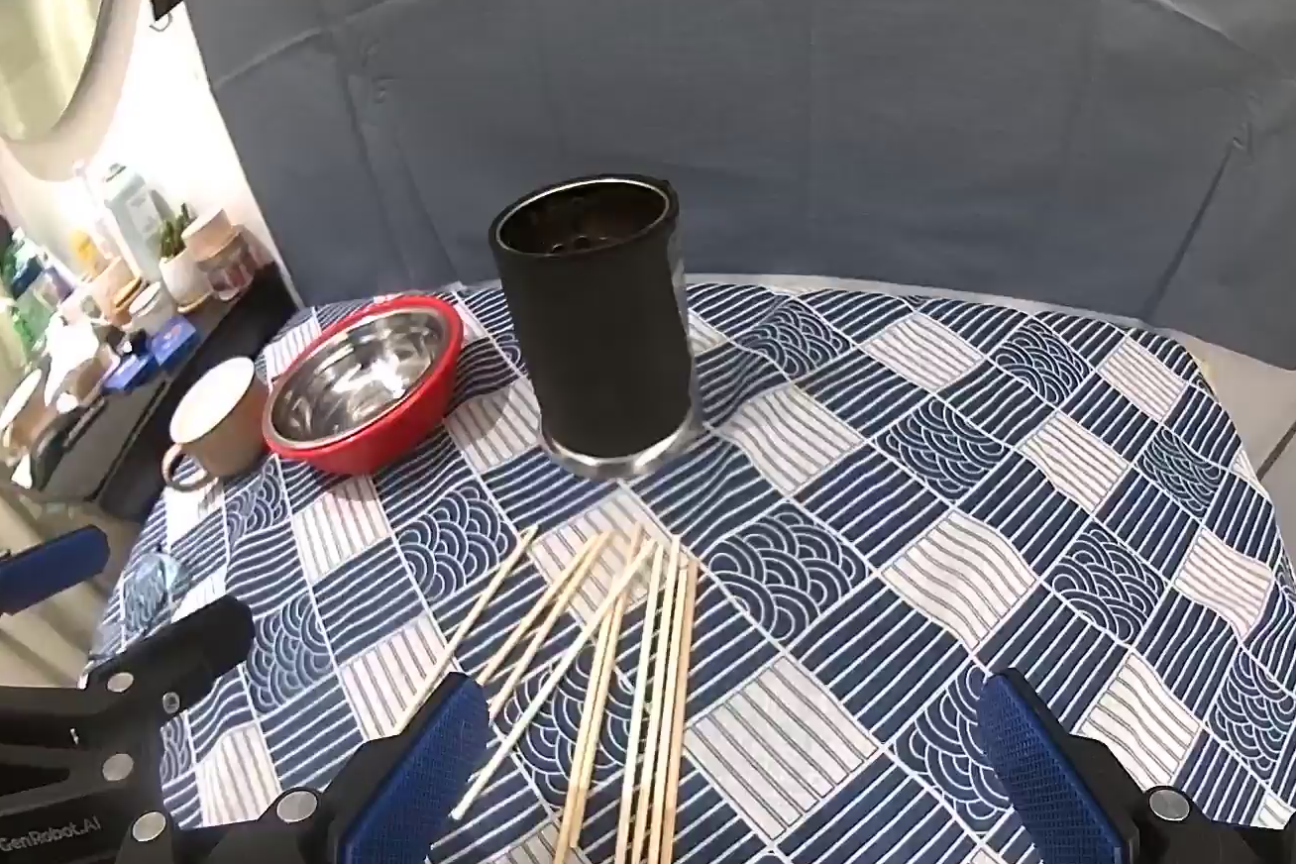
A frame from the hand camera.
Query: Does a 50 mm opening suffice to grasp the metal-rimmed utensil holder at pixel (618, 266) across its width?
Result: No
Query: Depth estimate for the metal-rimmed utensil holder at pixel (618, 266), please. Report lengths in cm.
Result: 28.5 cm
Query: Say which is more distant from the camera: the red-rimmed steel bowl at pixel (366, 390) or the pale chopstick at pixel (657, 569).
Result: The red-rimmed steel bowl
